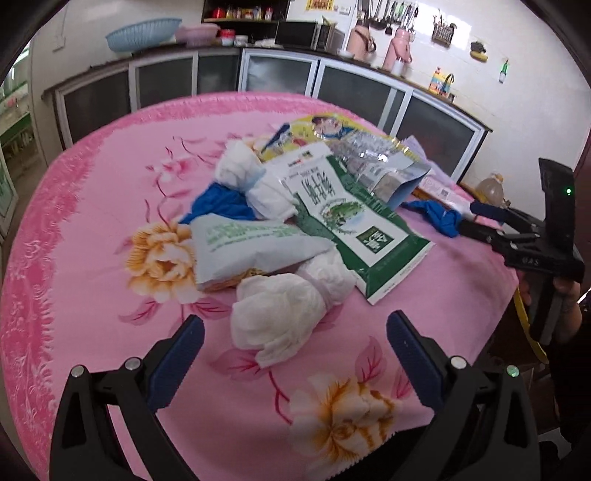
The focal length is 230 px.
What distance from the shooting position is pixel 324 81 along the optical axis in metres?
1.17

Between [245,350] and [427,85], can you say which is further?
[427,85]

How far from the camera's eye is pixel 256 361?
130 millimetres

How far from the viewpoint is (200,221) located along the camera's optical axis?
0.492 ft

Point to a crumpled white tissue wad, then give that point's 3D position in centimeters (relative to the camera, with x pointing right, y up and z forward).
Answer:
(284, 315), at (-0.6, -3.6, 12.5)

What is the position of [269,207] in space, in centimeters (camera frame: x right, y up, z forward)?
(-2.2, 3.8, 19.1)

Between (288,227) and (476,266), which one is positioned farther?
(476,266)

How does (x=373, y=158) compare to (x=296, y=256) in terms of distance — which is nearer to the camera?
(x=296, y=256)

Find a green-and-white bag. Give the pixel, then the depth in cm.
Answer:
[355, 222], 21.4 cm

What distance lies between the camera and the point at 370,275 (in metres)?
0.18

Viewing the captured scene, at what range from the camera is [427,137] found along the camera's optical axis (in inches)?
43.24

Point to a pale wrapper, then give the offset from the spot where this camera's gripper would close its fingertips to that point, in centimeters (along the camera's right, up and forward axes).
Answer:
(251, 241), offset (-2.7, 4.1, 1.1)

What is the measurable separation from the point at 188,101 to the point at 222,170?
0.50 metres

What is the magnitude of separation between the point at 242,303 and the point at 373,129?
60.7 centimetres

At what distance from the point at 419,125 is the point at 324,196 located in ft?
4.32

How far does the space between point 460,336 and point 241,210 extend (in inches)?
9.21

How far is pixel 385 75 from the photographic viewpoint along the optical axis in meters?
0.96

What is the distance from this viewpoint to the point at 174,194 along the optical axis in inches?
8.59

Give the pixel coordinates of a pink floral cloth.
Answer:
(92,222)

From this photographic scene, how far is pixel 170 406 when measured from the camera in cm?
9.7

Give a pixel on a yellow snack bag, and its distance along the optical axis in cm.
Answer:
(332,130), 27.7 cm

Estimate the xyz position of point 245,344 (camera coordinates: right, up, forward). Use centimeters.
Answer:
(-3.0, -5.6, 12.6)
